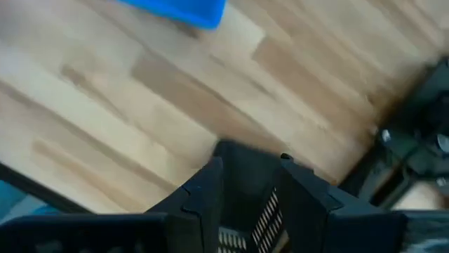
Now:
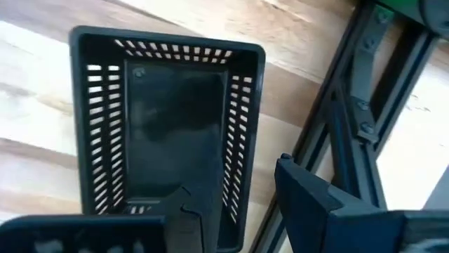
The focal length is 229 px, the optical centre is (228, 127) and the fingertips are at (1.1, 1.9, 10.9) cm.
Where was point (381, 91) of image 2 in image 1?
[378, 196]
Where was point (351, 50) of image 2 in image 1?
[364, 174]
